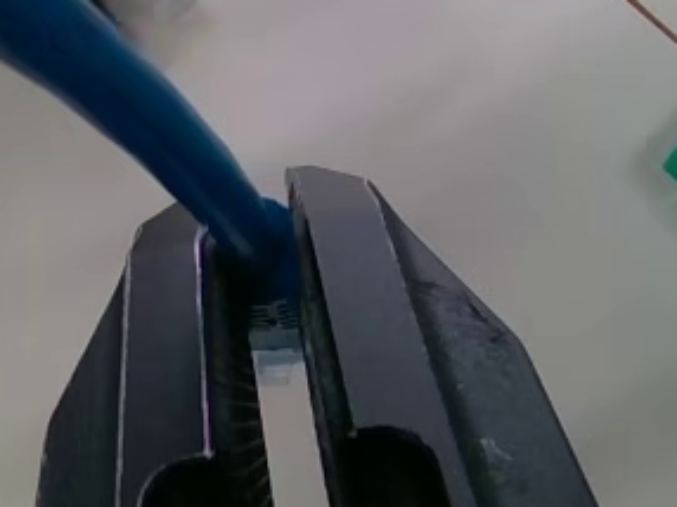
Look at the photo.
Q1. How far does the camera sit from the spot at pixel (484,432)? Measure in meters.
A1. 0.067 m from the camera.

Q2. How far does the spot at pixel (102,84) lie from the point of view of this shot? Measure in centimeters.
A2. 6.4 cm or so.

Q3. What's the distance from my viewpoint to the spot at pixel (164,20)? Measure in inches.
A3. Approximately 10.3 in.

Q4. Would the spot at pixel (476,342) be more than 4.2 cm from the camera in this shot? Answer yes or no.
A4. Yes

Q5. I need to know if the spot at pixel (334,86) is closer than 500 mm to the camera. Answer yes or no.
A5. Yes

